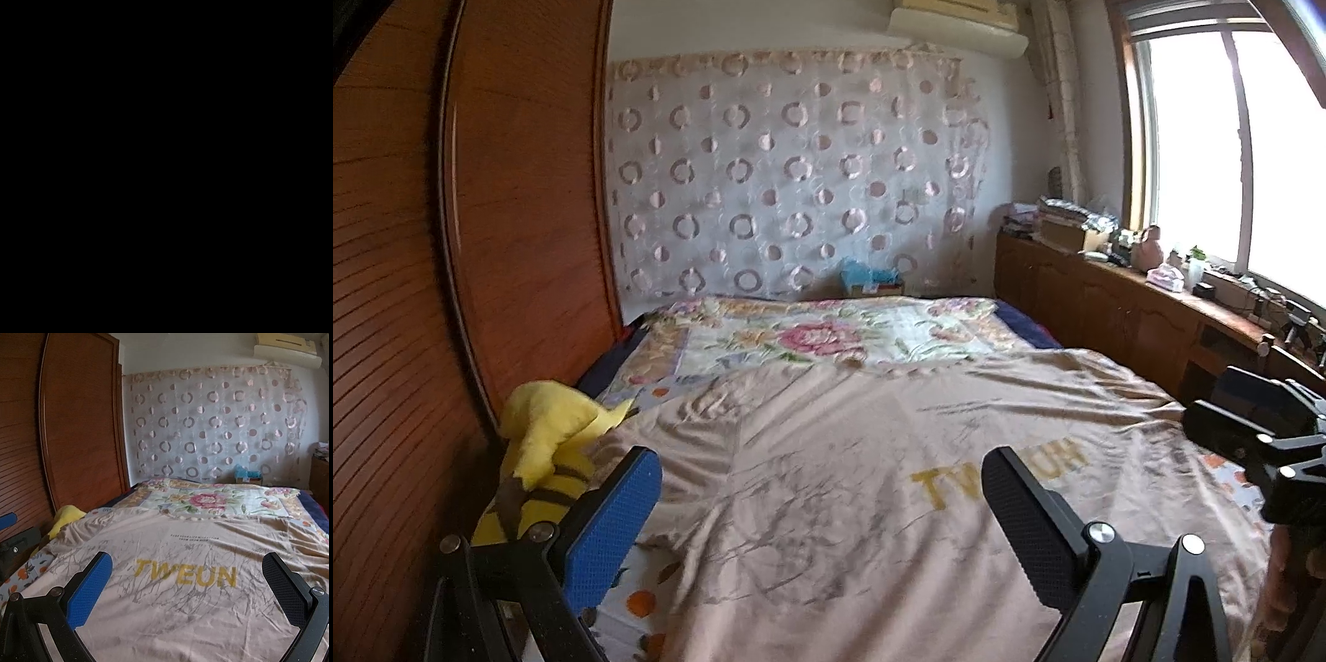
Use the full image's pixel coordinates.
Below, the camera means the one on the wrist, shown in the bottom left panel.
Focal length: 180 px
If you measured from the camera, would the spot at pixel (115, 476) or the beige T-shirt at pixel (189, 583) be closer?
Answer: the beige T-shirt at pixel (189, 583)
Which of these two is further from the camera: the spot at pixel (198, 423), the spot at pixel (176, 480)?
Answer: the spot at pixel (198, 423)
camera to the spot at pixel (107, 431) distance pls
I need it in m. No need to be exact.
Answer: 1.12 meters
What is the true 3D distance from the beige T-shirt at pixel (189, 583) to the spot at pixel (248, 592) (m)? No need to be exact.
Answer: 0.07 meters
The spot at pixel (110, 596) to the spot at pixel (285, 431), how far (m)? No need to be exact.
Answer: 2.18 meters
